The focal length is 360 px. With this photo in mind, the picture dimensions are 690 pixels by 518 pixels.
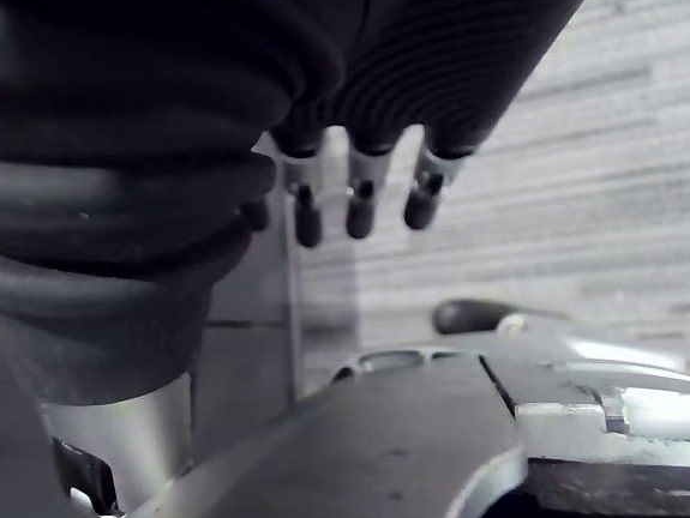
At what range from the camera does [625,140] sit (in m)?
0.500

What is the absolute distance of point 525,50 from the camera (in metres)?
0.077

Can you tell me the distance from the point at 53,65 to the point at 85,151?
0.011 m

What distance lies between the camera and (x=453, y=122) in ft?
0.334

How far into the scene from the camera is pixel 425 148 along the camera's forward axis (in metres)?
0.133

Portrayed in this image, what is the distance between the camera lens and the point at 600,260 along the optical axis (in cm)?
49.2

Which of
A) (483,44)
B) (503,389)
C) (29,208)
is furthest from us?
(503,389)

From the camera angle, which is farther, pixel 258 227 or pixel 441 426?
pixel 258 227

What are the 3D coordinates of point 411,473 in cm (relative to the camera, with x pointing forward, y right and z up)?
(6.0, 1.1, -3.7)

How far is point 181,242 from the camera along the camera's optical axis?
64 mm

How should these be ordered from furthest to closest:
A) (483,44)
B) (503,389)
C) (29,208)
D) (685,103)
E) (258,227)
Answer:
(685,103) > (258,227) > (503,389) > (483,44) > (29,208)

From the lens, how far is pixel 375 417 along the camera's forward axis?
0.268ft

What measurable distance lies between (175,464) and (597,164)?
1.980ft

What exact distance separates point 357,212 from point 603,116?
0.528 meters

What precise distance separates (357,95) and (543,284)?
510mm

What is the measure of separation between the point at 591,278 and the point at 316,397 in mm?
519

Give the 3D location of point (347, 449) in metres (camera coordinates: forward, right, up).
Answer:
(0.071, 0.000, -0.038)

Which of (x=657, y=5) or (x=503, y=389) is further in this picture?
(x=657, y=5)

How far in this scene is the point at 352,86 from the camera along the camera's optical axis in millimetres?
84

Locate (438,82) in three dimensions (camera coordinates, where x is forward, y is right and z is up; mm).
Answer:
(83, 21, 40)

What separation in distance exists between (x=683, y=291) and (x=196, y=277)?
1.988ft

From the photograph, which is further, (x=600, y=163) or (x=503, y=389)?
(x=600, y=163)

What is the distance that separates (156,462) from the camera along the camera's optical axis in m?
0.078
